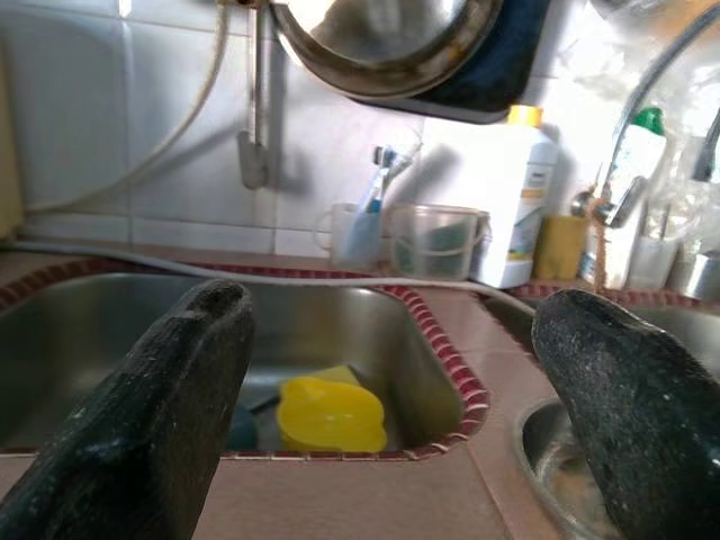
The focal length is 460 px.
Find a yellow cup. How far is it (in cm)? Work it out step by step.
Pixel: (329, 411)
Edges: (277, 413), (382, 416)
Size in pixels = √((382 - 277)² + (416 - 413)²) = 105 px
Physical size ≈ 10.7 cm
Distance = focal length × physical size / size in pixels = 460 × 10.7 / 105 = 46.9 cm
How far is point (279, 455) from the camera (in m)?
0.250
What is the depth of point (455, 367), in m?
0.379
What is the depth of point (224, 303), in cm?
8.8
